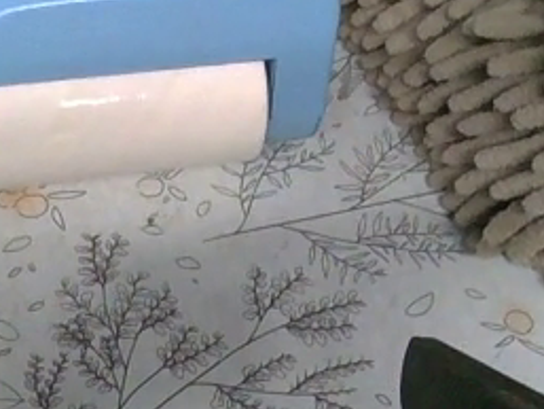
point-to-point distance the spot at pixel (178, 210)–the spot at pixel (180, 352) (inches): 1.8
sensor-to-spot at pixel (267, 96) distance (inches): 9.1
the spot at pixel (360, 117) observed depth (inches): 10.7
